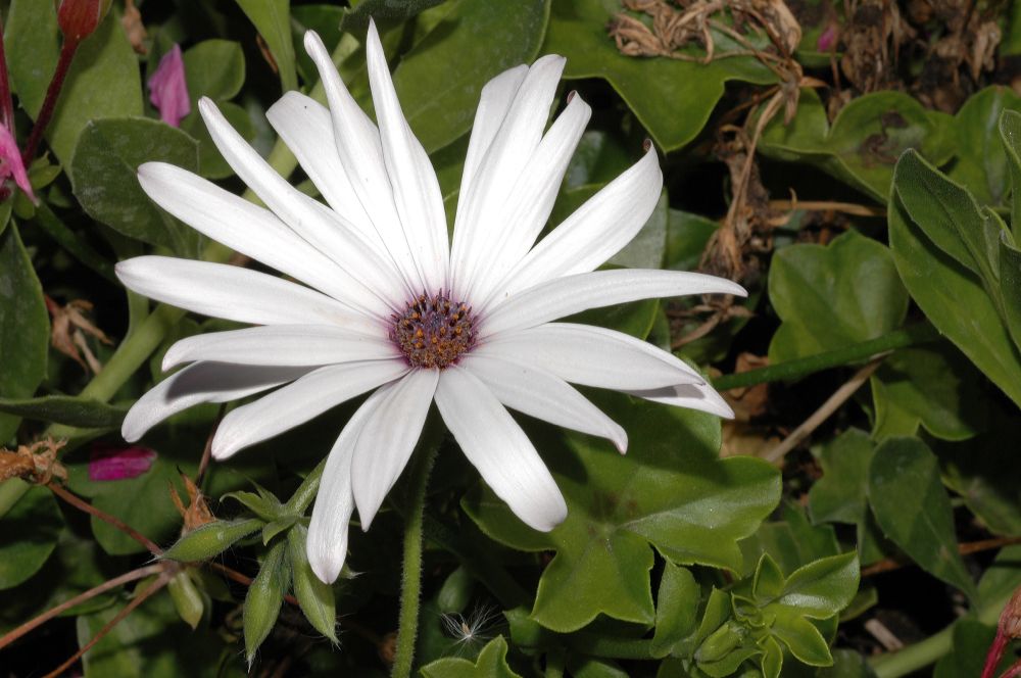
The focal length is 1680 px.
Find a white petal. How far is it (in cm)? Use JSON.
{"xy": [408, 174], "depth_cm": 16.7}
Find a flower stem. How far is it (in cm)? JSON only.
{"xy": [829, 357], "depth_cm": 19.5}
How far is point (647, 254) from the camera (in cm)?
19.3
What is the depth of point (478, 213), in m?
0.168
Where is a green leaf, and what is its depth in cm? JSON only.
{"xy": [635, 511], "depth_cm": 17.7}
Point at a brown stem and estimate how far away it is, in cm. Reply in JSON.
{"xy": [50, 100], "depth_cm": 17.9}
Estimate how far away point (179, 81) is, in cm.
20.3
